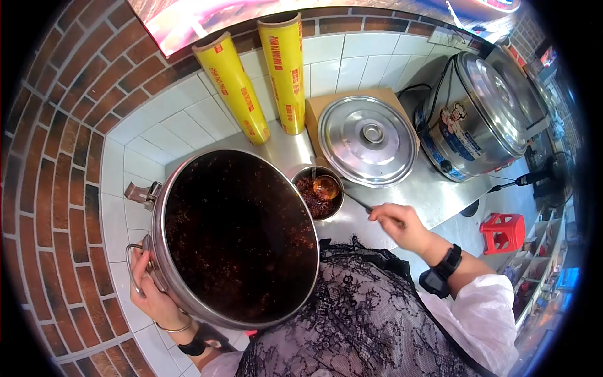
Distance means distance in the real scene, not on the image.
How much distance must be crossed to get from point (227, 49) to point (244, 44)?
9.2 centimetres

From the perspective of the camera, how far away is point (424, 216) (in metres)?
0.63

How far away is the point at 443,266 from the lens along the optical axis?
0.25m

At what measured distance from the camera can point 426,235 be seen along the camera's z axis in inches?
11.07

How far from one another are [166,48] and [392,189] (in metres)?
0.79

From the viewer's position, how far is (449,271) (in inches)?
9.33

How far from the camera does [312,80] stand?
547 millimetres

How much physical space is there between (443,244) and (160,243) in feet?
1.43

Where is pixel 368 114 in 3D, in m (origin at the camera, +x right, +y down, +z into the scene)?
(0.250, -0.262, 0.583)

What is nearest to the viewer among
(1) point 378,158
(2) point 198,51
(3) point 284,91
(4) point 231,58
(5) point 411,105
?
(2) point 198,51

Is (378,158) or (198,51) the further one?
(378,158)

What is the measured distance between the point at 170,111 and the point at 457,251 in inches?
30.85

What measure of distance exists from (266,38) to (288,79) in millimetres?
131

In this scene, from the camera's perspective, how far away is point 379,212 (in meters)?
0.33

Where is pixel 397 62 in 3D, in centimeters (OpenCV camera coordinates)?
(37.7, -47.3, 51.4)

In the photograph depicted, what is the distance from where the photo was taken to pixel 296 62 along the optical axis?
361 mm

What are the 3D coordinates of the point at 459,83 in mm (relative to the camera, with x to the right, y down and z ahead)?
(499, -329, 348)

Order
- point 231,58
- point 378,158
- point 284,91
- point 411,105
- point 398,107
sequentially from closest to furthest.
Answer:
point 231,58, point 284,91, point 378,158, point 398,107, point 411,105

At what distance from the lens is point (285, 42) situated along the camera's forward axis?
0.29 metres

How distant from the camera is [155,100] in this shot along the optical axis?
0.38 meters

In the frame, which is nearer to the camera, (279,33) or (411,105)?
(279,33)

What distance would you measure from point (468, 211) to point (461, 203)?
3.317 ft
